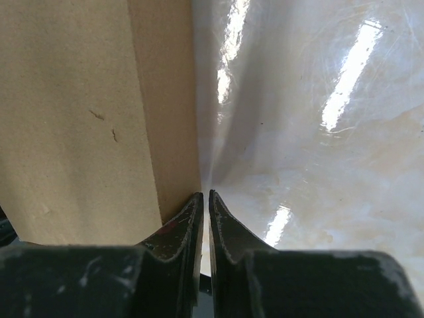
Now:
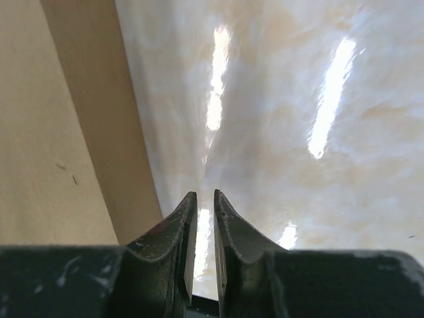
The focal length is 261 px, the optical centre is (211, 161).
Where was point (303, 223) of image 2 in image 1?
[355, 213]
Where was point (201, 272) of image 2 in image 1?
hidden
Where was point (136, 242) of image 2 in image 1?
on the gripper
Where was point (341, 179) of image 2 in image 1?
[421, 167]
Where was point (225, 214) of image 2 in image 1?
on the gripper
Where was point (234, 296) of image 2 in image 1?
on the gripper
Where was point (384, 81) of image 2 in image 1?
out of view
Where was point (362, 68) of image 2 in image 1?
out of view
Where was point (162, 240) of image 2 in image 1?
on the gripper
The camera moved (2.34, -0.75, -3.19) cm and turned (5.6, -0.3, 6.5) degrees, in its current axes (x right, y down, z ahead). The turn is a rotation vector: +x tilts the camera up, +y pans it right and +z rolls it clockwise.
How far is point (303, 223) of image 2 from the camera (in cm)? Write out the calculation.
In image 1: (355, 213)
Lens distortion: small
With the camera's turn undone = (355, 213) rotated by (-5.6, 0.3, -6.5) degrees = (366, 223)
Shift in x = 366 − 303 = 63 px
Pixels from centre = 366 − 211 = 155 px
Depth = (focal length × move right − pixels from centre × move ahead) ÷ shift = (261 × 2.34 − 155 × (-3.19)) ÷ 63 = (610.74 − (-494.45)) ÷ 63 = 1105.19 ÷ 63 = 17.5 cm
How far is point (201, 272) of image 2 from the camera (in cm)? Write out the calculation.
In image 1: hidden, so can't triangulate
Depth by eye ≈ 20.9 cm
